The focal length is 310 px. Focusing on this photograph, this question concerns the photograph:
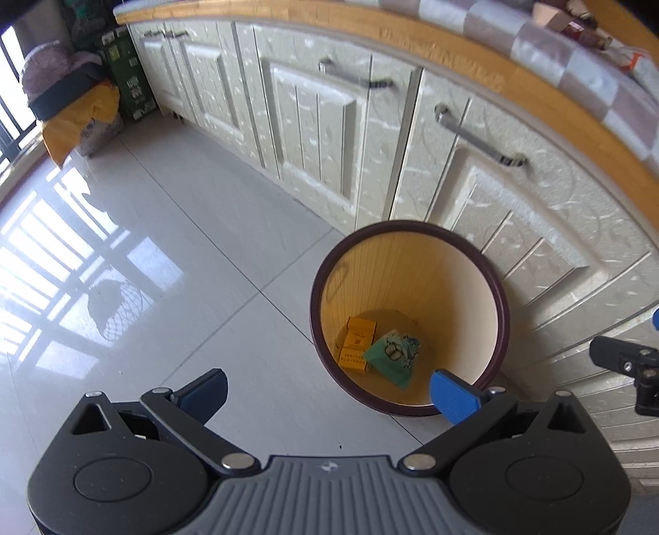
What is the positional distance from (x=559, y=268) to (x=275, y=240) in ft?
1.873

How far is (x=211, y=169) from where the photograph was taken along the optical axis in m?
0.785

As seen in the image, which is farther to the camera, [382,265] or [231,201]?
[231,201]

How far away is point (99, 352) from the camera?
1.932 ft

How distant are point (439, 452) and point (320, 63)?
40.6cm

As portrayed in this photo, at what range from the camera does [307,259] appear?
666 millimetres

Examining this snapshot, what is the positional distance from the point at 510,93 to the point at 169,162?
0.958m

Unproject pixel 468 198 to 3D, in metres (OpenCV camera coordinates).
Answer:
(0.167, -0.122, 0.327)

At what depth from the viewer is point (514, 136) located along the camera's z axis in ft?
0.720

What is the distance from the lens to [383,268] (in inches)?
18.86

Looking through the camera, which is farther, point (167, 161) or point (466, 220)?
point (167, 161)

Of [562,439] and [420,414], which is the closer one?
[562,439]

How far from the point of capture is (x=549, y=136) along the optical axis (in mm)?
183

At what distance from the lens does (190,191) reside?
758mm

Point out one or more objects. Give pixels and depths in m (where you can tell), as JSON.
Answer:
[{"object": "yellow sack", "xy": [78, 123]}, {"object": "green packet", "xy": [393, 356], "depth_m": 0.529}, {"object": "orange carton", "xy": [356, 345], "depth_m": 0.560}, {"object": "green box", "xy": [132, 82], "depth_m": 0.780}]

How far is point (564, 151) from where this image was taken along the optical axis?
0.612 feet

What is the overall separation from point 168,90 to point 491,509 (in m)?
1.129

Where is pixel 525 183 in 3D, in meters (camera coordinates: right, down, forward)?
(0.198, -0.118, 0.247)
